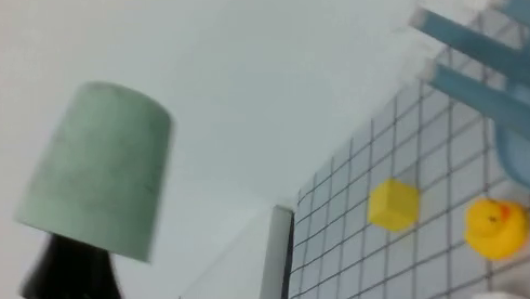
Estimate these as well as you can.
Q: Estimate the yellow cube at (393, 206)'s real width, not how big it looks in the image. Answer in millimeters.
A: 49
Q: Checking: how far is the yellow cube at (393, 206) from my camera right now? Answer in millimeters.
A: 596
